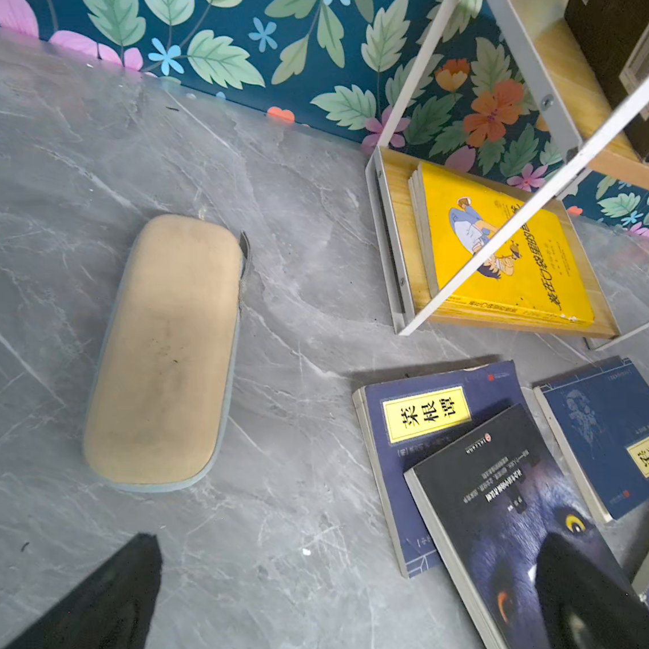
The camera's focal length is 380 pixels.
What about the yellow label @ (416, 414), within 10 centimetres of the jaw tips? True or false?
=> false
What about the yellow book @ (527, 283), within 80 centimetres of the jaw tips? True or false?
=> true
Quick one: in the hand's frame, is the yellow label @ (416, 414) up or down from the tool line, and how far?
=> 10.8 centimetres down
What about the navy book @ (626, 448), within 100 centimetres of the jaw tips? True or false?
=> true
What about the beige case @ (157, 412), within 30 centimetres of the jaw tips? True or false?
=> true
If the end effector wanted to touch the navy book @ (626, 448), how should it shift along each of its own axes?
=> 29.7 centimetres right; 19.3 centimetres down; 24.8 centimetres forward
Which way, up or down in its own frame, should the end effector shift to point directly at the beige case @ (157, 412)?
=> down
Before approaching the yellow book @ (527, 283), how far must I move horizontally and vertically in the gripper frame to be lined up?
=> 19.0 centimetres right; 4.5 centimetres down
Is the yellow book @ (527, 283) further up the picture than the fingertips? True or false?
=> true
